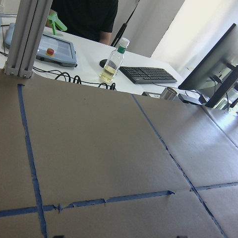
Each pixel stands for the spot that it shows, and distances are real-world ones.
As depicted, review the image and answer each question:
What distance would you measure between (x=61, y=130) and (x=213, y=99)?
35.62 inches

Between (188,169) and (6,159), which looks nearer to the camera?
(6,159)

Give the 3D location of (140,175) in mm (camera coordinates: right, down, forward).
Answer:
(49, 131, 541)

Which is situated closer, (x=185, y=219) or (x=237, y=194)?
(x=185, y=219)

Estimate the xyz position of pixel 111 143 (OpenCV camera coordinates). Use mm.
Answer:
(-20, 61, 582)

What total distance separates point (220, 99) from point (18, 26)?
1034 mm

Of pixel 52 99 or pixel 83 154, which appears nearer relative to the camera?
pixel 83 154

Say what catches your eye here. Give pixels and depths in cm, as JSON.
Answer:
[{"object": "bottle", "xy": [112, 63], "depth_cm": 102.0}]

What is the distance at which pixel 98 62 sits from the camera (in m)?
1.191

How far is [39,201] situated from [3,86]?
0.316 metres

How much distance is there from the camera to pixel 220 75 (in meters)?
1.193

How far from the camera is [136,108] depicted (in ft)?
2.572

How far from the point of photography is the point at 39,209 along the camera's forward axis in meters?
0.366

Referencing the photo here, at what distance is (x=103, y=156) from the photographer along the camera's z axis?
0.532m

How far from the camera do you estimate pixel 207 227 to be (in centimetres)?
51.6

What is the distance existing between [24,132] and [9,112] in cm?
6.4

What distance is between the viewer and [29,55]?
1.864ft

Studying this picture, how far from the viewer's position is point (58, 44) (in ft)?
3.470
